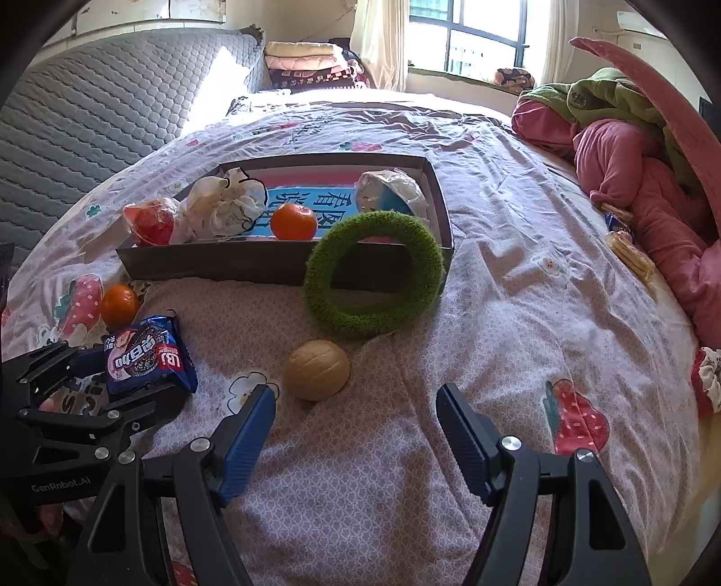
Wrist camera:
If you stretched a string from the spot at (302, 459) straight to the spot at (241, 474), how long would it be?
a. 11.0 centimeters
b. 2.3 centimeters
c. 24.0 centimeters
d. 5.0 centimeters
d
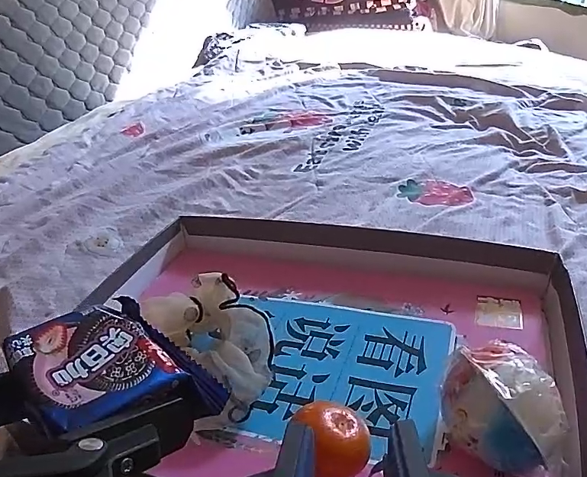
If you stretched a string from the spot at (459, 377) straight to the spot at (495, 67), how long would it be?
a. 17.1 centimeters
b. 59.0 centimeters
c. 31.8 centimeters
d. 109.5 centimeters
d
